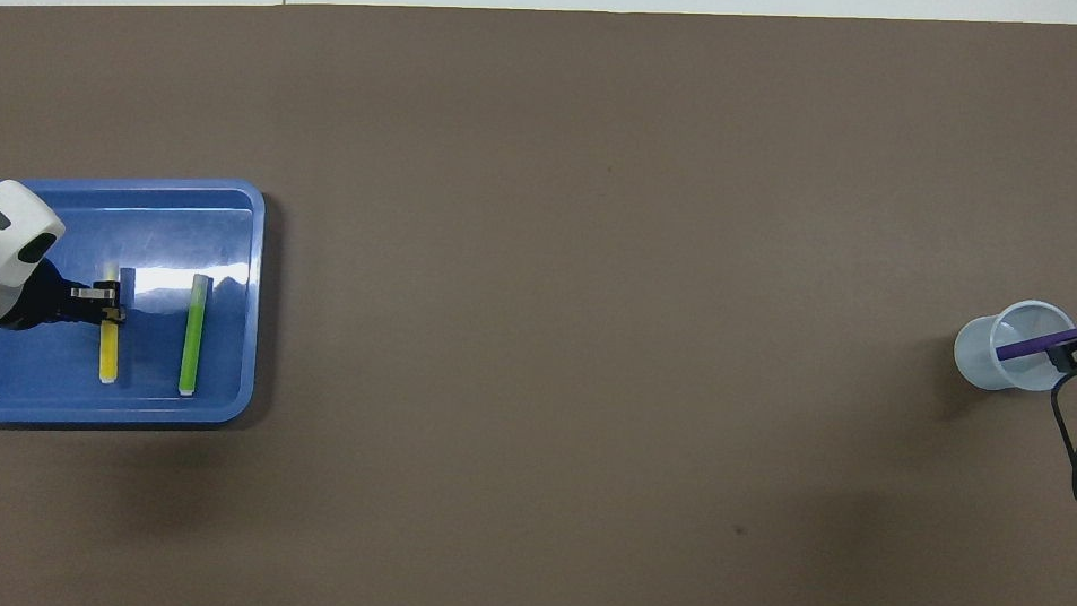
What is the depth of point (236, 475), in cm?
84.4
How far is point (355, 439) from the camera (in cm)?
85.8
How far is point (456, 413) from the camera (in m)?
0.862
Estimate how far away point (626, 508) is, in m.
0.852
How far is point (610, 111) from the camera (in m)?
0.921
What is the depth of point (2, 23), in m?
0.932
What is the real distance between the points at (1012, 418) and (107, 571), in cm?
100.0
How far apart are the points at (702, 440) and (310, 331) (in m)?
0.457
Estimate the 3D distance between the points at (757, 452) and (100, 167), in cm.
82.1
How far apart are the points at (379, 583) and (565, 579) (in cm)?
20.0
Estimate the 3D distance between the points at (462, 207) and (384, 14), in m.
0.256
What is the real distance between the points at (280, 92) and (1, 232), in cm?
34.6
